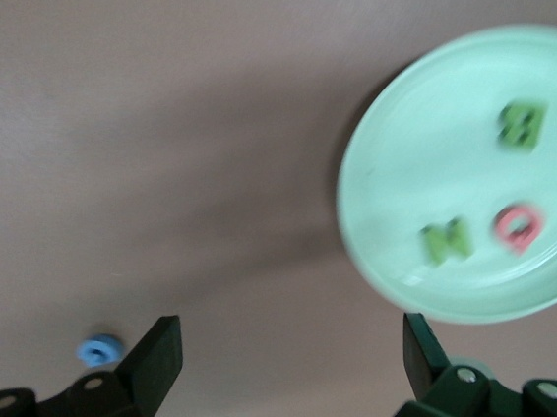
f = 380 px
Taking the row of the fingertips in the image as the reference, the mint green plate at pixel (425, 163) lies above it.
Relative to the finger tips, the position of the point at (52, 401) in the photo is lower.
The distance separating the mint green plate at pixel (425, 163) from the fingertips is 5.8 in.
